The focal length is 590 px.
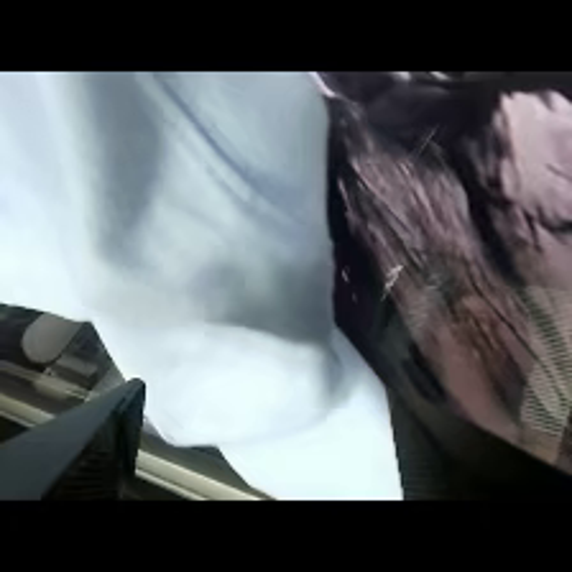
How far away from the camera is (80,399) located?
0.410m

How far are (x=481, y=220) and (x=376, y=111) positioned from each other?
40mm

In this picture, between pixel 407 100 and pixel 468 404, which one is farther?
pixel 468 404

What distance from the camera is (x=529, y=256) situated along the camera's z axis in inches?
6.07

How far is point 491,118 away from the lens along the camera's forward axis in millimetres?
135

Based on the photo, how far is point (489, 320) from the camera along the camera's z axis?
17.6 cm

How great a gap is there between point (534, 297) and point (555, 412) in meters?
0.048

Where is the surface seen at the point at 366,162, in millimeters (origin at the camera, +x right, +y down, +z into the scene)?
(32, -42, 160)

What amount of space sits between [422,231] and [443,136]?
0.030 metres

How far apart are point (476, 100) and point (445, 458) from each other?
0.080 metres

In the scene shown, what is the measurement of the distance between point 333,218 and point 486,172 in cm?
4.8

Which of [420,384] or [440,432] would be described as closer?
[440,432]

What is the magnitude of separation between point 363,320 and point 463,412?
0.163ft

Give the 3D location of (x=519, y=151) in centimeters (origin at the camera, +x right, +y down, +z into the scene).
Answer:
(6.3, -3.9, 13.7)

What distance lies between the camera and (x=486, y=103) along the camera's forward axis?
0.436 ft

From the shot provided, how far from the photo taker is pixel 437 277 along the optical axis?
17.4 cm

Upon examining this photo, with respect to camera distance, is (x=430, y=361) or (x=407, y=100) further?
(x=430, y=361)

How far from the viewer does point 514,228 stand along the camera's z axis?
15.1 centimetres

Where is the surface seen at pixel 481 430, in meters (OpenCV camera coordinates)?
(0.051, 0.025, 0.129)

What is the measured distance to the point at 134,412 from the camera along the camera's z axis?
15.5cm

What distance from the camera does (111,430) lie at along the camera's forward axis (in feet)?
0.459
